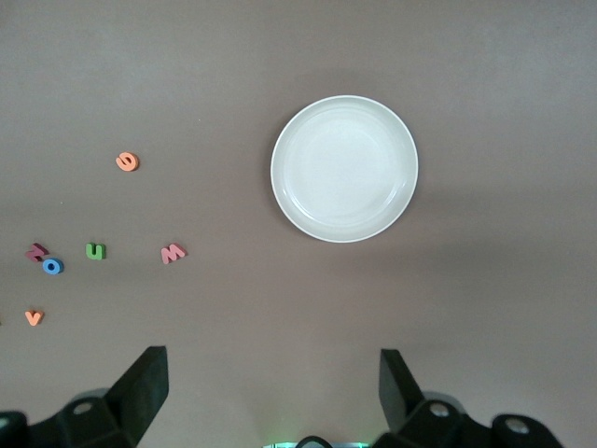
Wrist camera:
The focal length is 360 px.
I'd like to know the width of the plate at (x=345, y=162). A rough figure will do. 20 centimetres
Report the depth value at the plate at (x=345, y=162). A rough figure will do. 50 centimetres
